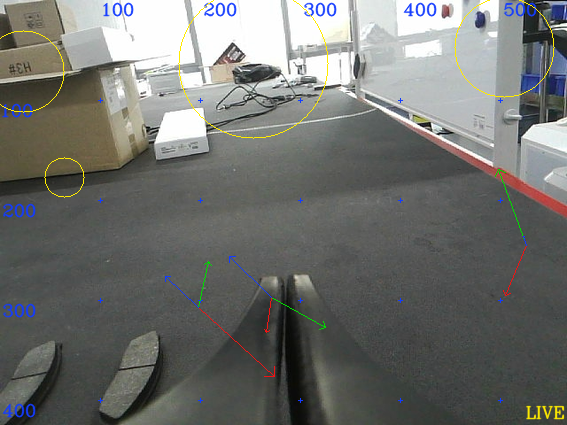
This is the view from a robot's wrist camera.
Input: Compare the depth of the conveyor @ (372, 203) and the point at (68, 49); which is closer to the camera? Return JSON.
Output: {"result": "conveyor @ (372, 203)"}
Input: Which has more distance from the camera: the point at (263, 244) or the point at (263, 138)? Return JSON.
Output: {"result": "point at (263, 138)"}
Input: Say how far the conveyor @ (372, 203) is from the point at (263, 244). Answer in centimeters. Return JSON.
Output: {"result_cm": 20.3}
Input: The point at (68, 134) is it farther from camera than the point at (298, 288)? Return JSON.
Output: {"result": true}
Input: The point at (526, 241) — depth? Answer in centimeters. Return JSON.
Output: {"result_cm": 52.5}
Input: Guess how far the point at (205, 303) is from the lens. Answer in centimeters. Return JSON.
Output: {"result_cm": 48.1}
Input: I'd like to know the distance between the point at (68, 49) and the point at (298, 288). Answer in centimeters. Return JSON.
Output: {"result_cm": 109.4}
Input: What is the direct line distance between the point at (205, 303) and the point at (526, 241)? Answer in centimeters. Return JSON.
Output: {"result_cm": 38.3}
